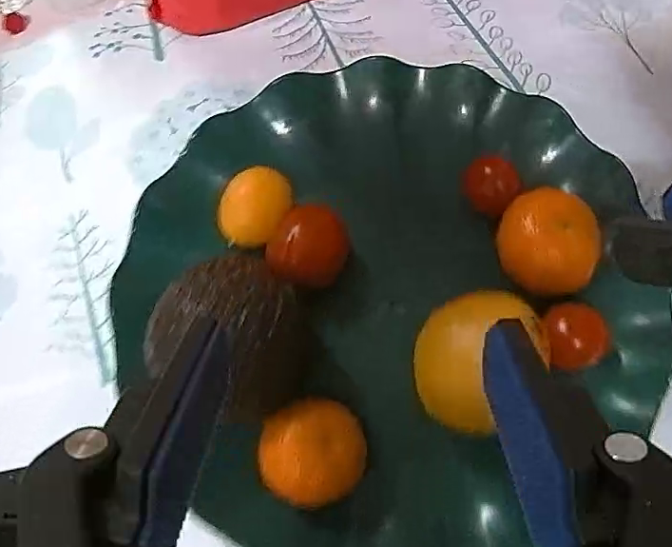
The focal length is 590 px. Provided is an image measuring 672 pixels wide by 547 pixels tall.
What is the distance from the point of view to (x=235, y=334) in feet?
0.637

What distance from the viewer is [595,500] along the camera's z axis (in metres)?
0.074

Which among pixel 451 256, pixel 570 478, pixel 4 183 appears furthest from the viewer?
pixel 4 183

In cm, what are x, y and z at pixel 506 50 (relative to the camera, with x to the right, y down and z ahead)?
(10.0, -12.8, 31.4)

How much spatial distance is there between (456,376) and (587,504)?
12.3 centimetres

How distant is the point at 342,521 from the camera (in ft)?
0.696

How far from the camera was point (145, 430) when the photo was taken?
0.282 ft

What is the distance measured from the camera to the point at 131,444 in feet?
0.272

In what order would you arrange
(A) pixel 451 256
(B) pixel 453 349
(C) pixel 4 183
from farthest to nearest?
(C) pixel 4 183 > (A) pixel 451 256 > (B) pixel 453 349

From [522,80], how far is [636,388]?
180mm

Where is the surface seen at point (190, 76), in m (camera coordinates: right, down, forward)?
(-0.086, -0.113, 0.319)

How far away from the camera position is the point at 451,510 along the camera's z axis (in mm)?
213

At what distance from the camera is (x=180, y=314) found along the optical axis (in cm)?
19.6

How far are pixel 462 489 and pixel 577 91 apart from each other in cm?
22.1

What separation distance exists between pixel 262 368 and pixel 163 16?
0.784 feet

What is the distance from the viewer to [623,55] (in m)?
0.308

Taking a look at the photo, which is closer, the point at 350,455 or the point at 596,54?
the point at 350,455

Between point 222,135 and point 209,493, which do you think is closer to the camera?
point 209,493

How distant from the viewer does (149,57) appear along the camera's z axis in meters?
0.328

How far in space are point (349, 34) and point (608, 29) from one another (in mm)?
167

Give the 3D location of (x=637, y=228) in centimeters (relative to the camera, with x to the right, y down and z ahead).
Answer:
(8.4, -1.0, 14.8)

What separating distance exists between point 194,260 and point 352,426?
0.344 ft

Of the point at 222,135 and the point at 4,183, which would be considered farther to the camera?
the point at 4,183
